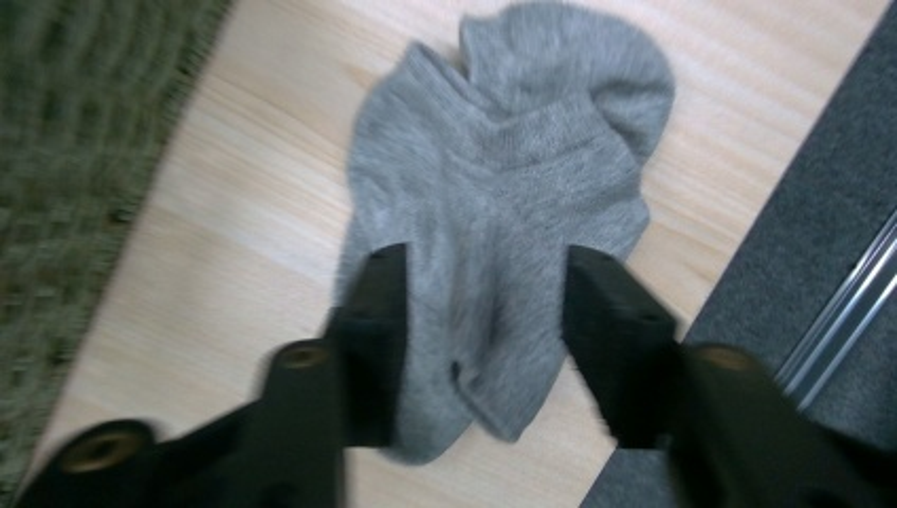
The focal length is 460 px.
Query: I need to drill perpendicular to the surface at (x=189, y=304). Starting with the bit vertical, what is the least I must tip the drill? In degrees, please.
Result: 0
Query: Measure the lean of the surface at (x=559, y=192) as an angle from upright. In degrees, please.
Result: 85
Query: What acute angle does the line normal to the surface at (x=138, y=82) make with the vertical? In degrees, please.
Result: 89
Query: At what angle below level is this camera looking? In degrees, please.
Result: 80
